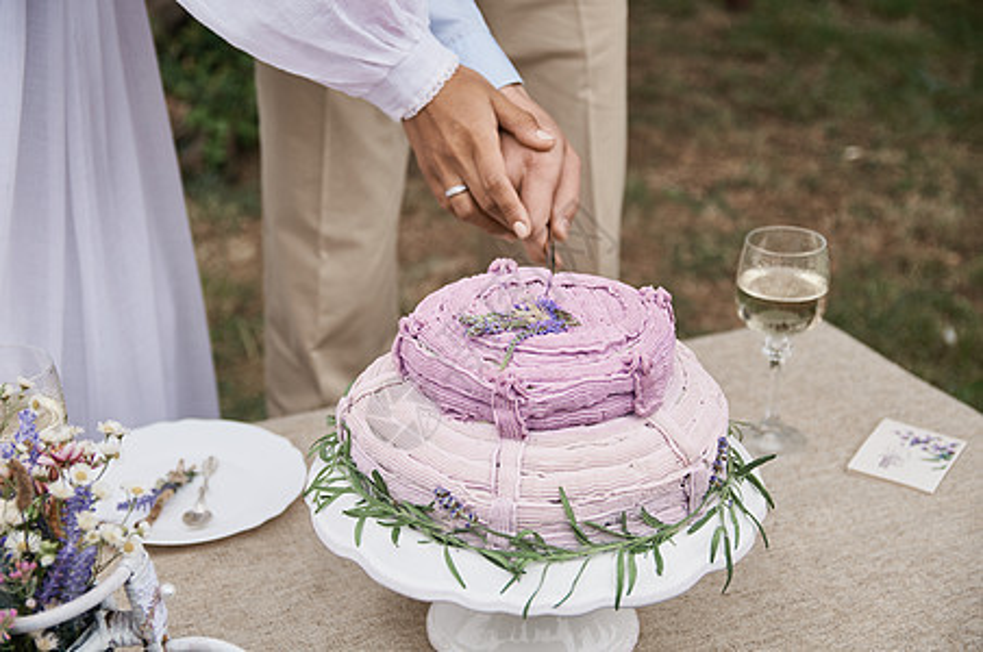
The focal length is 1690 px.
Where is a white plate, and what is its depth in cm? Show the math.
Position in the image: (231, 485)
Edge pixels: (105, 477), (305, 474)
Span in the image = sqrt((305 - 105)**2 + (477 - 474)**2) = 200 px
True span ~ 16.9 cm
Depth = focal length * true span / span in the image = 1690 * 16.9 / 200 = 142.8 cm
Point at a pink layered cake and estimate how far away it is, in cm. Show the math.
Position in the image: (538, 405)
Edge pixels: (342, 400), (725, 414)
Span in the image = sqrt((725 - 342)**2 + (414 - 400)**2) = 383 px
True span ~ 26.9 cm
Depth = focal length * true span / span in the image = 1690 * 26.9 / 383 = 118.7 cm
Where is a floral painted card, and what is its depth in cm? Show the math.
Position in the image: (907, 455)
Edge pixels: (855, 455), (957, 457)
Span in the image = sqrt((957 - 855)**2 + (457 - 455)**2) = 102 px
True span ~ 8.8 cm
Depth = focal length * true span / span in the image = 1690 * 8.8 / 102 = 145.8 cm
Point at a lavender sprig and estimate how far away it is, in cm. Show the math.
Position in the image: (520, 322)
Edge pixels: (466, 331), (573, 316)
Span in the image = sqrt((573 - 466)**2 + (331 - 316)**2) = 108 px
True span ~ 7.9 cm
Depth = focal length * true span / span in the image = 1690 * 7.9 / 108 = 123.6 cm
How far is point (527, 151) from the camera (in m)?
1.410
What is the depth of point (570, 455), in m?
1.154
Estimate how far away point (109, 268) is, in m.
1.640
